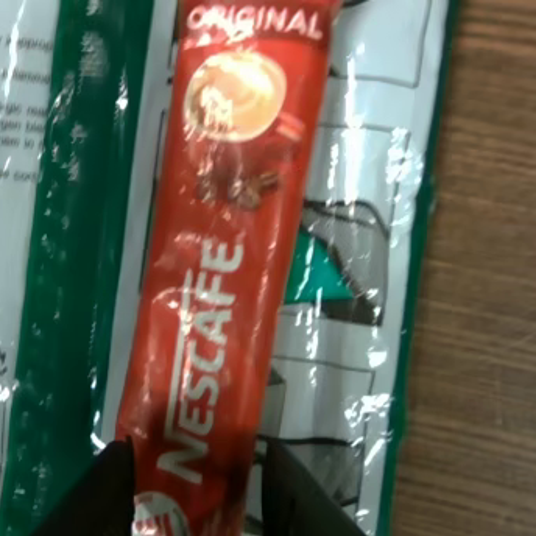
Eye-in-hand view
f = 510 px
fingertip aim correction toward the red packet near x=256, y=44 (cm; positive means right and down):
(1.1, -7.2)
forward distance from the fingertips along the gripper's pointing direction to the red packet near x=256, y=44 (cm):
2.8
